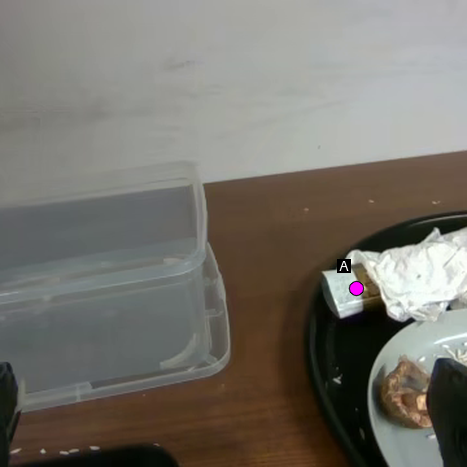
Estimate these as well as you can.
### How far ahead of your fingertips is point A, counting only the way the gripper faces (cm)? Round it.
About 21 cm.

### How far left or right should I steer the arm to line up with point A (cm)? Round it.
Right: 10 cm.

